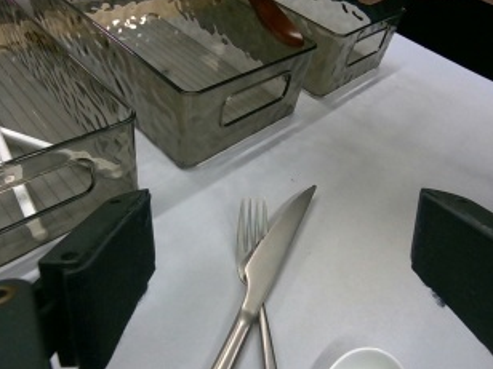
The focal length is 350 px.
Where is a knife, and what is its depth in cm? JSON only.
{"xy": [269, 254], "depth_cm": 24.2}
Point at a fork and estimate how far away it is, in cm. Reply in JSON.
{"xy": [252, 221], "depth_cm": 26.5}
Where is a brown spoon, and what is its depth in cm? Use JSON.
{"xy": [276, 21], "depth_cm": 29.0}
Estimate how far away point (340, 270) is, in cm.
25.3
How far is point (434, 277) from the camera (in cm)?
8.9
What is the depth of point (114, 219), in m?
0.079
